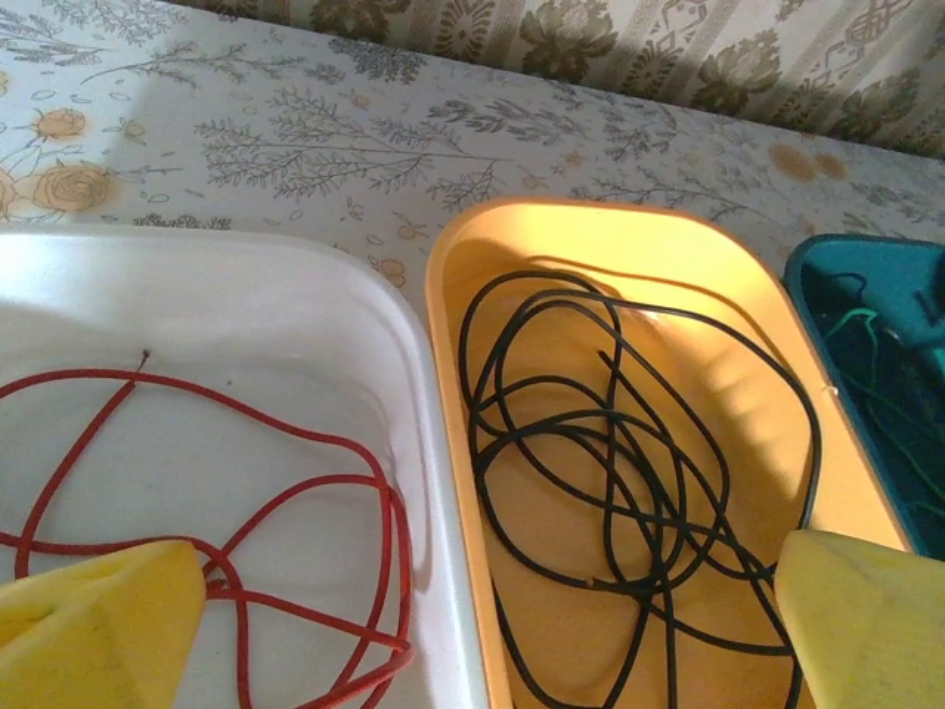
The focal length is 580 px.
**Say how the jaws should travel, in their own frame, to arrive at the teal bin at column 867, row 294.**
219 mm to the right / 38 mm down / 237 mm forward

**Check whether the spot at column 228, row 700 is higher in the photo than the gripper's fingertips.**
no

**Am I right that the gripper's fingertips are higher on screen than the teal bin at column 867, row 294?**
no

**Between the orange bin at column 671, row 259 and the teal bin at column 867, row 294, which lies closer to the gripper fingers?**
orange bin

